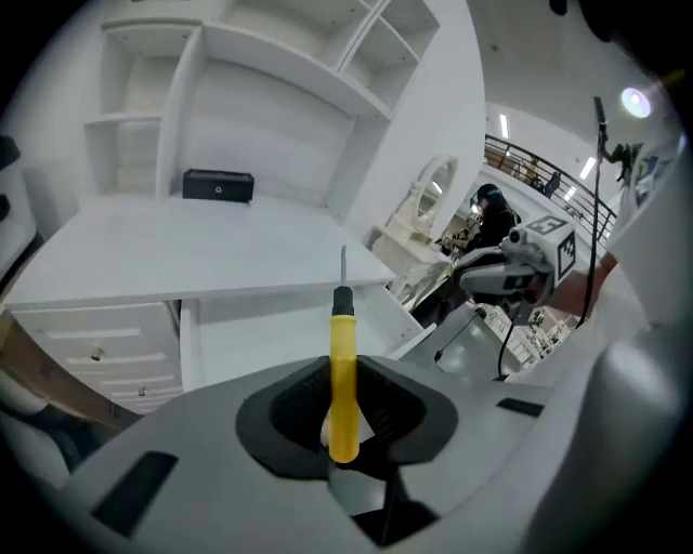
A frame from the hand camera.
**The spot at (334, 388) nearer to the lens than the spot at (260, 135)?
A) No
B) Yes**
B

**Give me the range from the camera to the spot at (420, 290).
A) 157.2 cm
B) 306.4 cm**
A

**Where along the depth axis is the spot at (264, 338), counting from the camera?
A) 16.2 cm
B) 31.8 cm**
B

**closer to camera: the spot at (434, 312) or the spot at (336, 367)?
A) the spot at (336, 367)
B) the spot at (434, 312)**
A

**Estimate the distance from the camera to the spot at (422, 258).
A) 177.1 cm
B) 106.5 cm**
B

